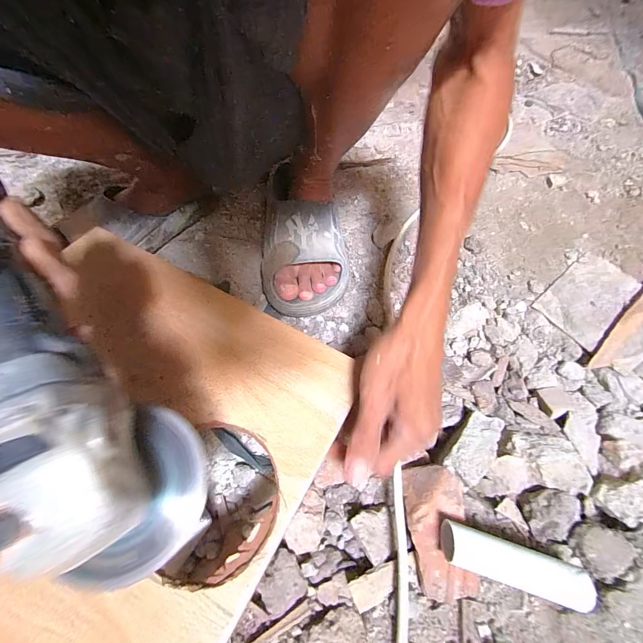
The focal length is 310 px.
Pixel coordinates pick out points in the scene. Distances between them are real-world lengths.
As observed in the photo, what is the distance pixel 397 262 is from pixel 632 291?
339 mm

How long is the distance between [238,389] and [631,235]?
675mm

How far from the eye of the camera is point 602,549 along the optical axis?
287 mm

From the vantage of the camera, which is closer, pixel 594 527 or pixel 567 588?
pixel 567 588

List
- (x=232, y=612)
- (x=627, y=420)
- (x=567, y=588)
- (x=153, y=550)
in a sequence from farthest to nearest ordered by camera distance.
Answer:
(x=627, y=420)
(x=567, y=588)
(x=232, y=612)
(x=153, y=550)

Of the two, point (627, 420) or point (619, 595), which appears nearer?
point (619, 595)

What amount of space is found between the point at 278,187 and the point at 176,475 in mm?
441

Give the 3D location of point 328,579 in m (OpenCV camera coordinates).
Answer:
(0.007, 0.246, 0.299)

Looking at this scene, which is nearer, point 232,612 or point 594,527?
point 232,612

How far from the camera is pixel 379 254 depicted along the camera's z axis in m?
0.498

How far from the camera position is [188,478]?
0.643 ft

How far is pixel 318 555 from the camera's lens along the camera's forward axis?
31.5 cm

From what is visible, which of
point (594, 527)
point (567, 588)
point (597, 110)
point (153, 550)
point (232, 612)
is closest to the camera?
point (153, 550)

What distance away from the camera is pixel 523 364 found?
40.1 cm

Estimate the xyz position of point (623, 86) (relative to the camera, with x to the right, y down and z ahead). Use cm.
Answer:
(70.8, -55.0, 73.6)

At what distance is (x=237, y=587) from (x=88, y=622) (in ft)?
0.327

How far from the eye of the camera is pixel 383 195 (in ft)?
1.927

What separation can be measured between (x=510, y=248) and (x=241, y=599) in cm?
56.3

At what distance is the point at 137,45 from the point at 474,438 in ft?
1.530

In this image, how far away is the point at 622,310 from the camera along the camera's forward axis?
0.438 meters

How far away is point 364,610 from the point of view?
279 mm

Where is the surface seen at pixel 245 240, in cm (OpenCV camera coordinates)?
(-12.7, -13.5, 52.4)

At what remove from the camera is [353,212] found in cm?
56.3
